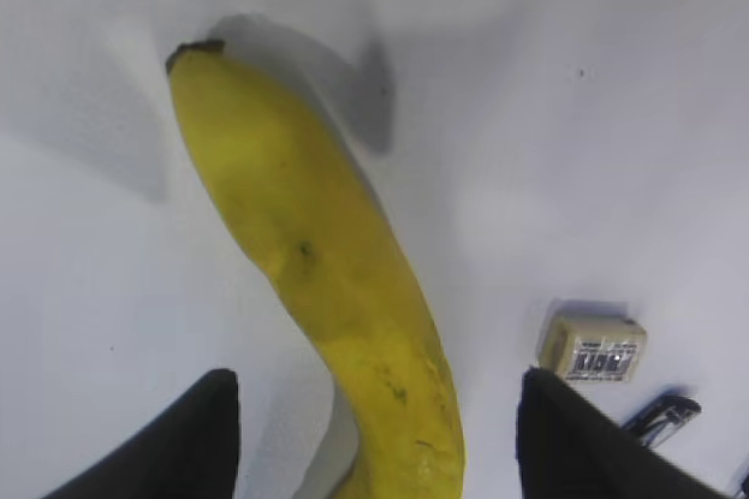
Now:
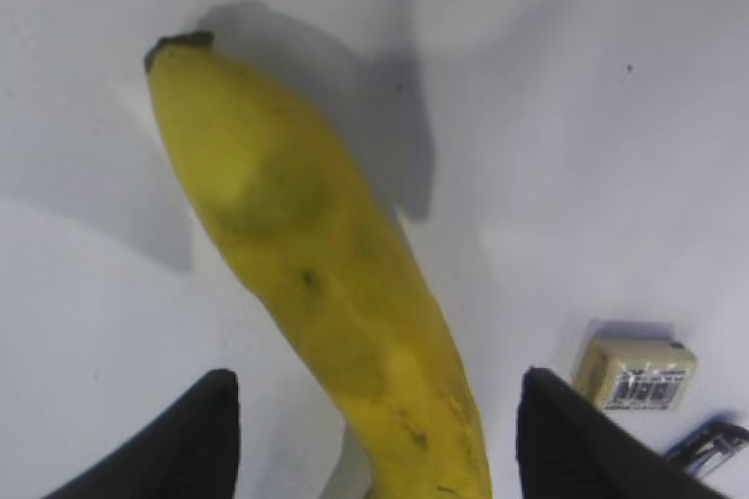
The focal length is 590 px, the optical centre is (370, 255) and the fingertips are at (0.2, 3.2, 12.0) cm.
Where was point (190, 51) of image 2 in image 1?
[205, 56]
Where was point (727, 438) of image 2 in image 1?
[679, 409]
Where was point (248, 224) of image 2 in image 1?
[254, 204]
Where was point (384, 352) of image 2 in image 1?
[369, 316]
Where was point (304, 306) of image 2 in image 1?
[300, 273]
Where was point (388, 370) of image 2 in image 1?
[373, 333]
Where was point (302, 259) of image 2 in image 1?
[300, 233]
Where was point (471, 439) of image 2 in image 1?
[445, 397]
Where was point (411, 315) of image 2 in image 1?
[393, 284]
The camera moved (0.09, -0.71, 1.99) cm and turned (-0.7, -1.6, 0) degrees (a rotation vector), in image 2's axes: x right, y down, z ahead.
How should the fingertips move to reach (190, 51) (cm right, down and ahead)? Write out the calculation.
Same point in image 1: (205, 56)
Lens distortion: small
Without the rotation = (205, 56) rotated by (0.7, 1.6, 0) degrees = (222, 49)
Shift in x = 222 - 190 = 32 px
Pixels from centre = 222 - 370 = -148 px
Depth = (focal length * move right - pixels from centre * move ahead) / shift = (590 * 0.09 - (-148) * 1.99) / 32 = (53.1 - (-294.52)) / 32 = 347.62 / 32 = 10.9 cm
Right of the camera = (x - centre x) * depth / focal length = (190 - 370) * 10.9 / 590 = -3.3 cm
Down from the camera = (y - centre y) * depth / focal length = (51 - 255) * 10.9 / 590 = -3.8 cm
From the fingertips = (right, down, depth) - fingertips = (-3.3, -3.8, 10.9) - (0.2, 3.2, 12.0) = (-3.5, -7.0, -1.1) cm
Would closing now pinch that exact spot? no
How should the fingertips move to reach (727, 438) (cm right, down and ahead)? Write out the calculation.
Same point in image 1: (679, 409)
Lens distortion: small
Without the rotation = (679, 409) rotated by (0.7, 1.6, 0) degrees = (699, 404)
Shift in y = 404 - 438 = -34 px
Pixels from centre = 404 - 255 = 149 px
Depth = (focal length * move down - pixels from centre * move ahead) / shift = (590 * (-0.71) - 149 * 1.99) / (-34) = (-418.9 - 296.51) / (-34) = -715.41 / (-34) = 21.0 cm
Right of the camera ≈ 12.5 cm
Down from the camera ≈ 6.5 cm
From the fingertips = (right, down, depth) - fingertips = (12.5, 6.5, 21.0) - (0.2, 3.2, 12.0) = (12.3, 3.3, 9.0) cm
Would closing now pinch that exact spot? no
